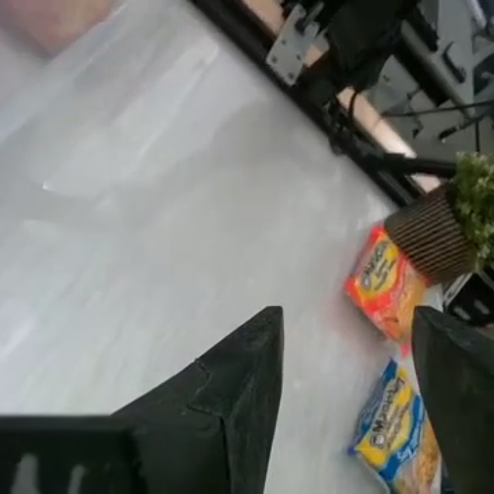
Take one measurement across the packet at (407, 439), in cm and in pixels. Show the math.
True size ≈ 10.3 cm
Endpoints: (368, 404), (438, 467)
Size in the image = √((438 - 368)² + (467 - 404)²) = 94 px
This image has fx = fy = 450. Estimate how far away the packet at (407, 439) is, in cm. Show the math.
Distance = focal length × true size / size in the image = 450 × 10.3 / 94 = 49.3 cm
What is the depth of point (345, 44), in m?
0.558
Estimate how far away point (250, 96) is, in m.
0.560
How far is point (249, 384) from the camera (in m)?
0.069
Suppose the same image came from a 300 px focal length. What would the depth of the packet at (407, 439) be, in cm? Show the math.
Distance = focal length × true size / size in the image = 300 × 10.3 / 94 = 32.9 cm
